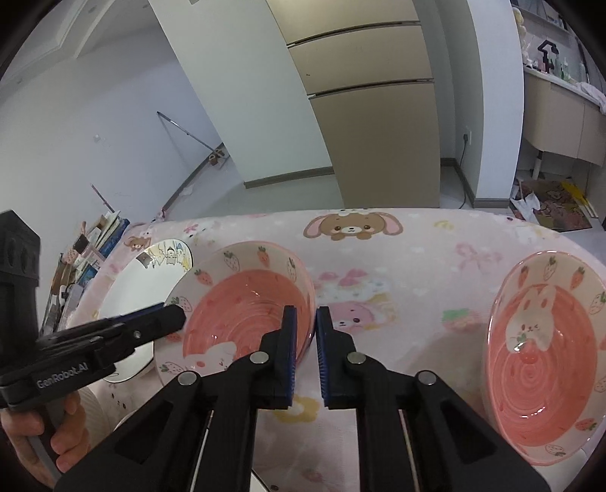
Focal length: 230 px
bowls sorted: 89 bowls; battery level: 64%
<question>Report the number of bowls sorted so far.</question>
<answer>89 bowls</answer>
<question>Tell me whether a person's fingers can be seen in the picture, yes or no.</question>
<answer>Yes, some fingers are visible.</answer>
<question>Next: depth of the spot at 272,141 minus depth of the spot at 489,215.</question>
<answer>Subtracting the depth of the spot at 489,215 from that of the spot at 272,141 gives 1.400 metres.</answer>
<question>Let me check the distance from the pink cartoon cloth at 378,246 to the large white cartoon plate at 151,280.</question>
<answer>The 3D distance between the pink cartoon cloth at 378,246 and the large white cartoon plate at 151,280 comes to 0.305 metres.</answer>
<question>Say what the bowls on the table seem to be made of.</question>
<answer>They seem to be made of glazed ceramic.</answer>
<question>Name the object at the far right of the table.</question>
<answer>It is a pink bowl decorated with a rabbit and carrots.</answer>
<question>How far does the camera sit from the large white cartoon plate at 151,280?</question>
<answer>The camera sees the large white cartoon plate at 151,280 at a depth of 0.287 metres.</answer>
